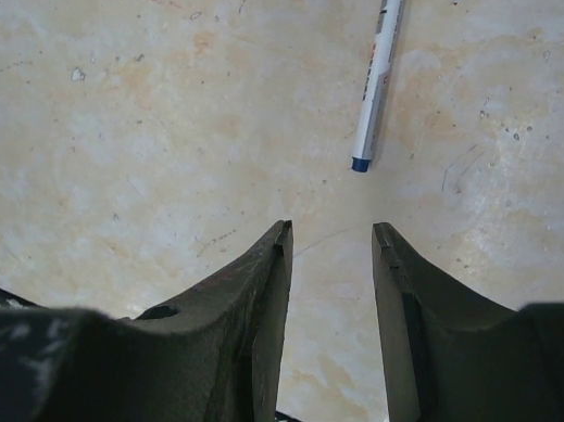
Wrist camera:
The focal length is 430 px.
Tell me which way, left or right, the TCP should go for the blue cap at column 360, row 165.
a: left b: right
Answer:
b: right
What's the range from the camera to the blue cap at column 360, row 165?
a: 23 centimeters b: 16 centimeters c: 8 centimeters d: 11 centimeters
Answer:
a: 23 centimeters
